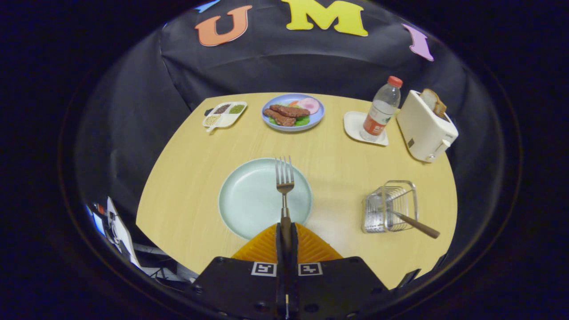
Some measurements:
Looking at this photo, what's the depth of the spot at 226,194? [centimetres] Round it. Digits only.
30

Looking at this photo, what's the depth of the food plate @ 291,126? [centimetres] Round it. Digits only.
38

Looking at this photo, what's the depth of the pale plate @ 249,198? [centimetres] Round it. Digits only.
30

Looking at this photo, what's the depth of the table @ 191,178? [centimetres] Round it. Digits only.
35

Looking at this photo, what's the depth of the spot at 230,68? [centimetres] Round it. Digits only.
51

